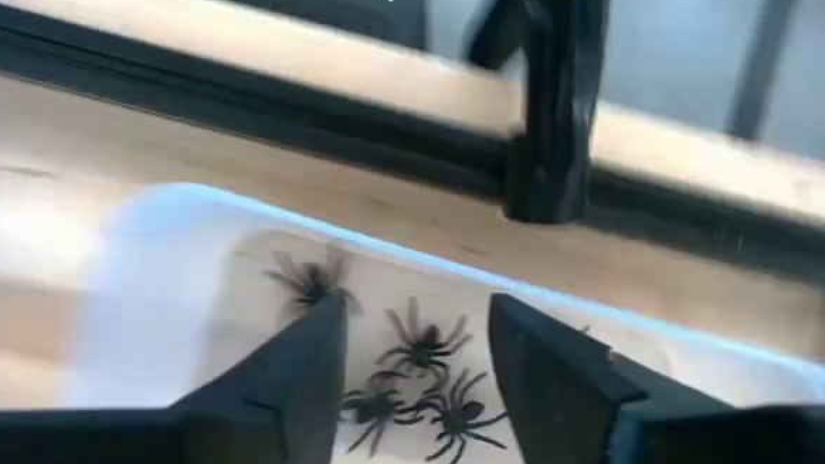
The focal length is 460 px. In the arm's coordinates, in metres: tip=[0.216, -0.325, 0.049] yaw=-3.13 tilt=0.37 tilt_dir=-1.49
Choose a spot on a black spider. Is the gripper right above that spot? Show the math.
Black spider: at (423, 349)
Going straight down, the gripper lands at: (414, 286)
Gap right in the picture ≈ 0.004 m
Gap up in the picture ≈ -0.023 m
Picture right, in the arm's axes = (cos(yaw), sin(yaw)) = (cos(-3.13), sin(-3.13)) = (-1.000, -0.012)
Picture up, in the arm's axes = (-sin(yaw), cos(yaw)) = (0.012, -1.000)
Move = gap right × picture right + gap up × picture up = 0.004 × (-1.000, -0.012) + (-0.023) × (0.012, -1.000) = (-0.004, 0.023) m
New position = tip + move = (0.216, -0.325) + (-0.004, 0.023) = (0.212, -0.302) m
Length of the move = √((-0.004)² + 0.023²) = 0.023 m
Lined up (within 0.02 m)? 0.023 ≥ 0.02, so no
